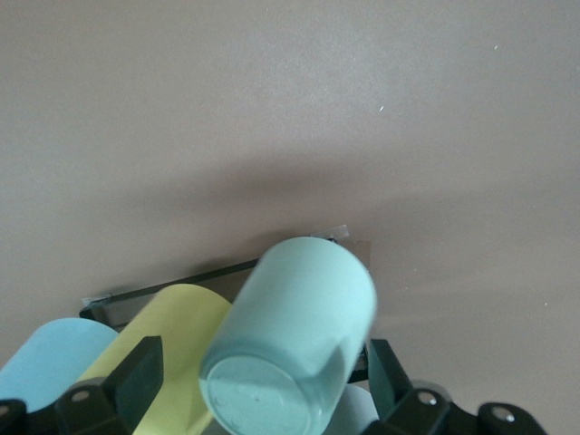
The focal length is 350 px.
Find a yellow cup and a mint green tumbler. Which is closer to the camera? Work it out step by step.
Yellow cup: at (171, 335), depth ≈ 17.2 cm
Mint green tumbler: at (291, 335), depth ≈ 14.0 cm
Comparison: 14.0 < 17.2
Closer: mint green tumbler
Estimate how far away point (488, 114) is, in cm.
26.1
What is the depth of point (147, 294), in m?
0.299
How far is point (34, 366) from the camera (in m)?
0.175
